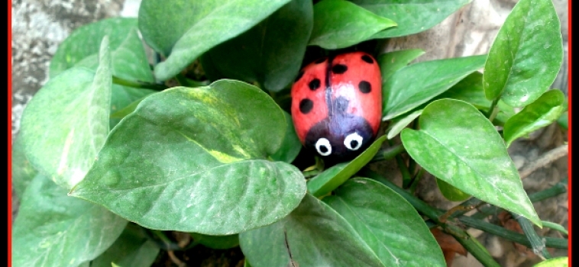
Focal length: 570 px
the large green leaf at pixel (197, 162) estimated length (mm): 87
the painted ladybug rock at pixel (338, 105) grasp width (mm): 46
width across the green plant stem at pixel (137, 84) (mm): 3
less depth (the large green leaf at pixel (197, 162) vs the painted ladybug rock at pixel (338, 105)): large green leaf
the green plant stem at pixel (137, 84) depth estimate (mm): 299
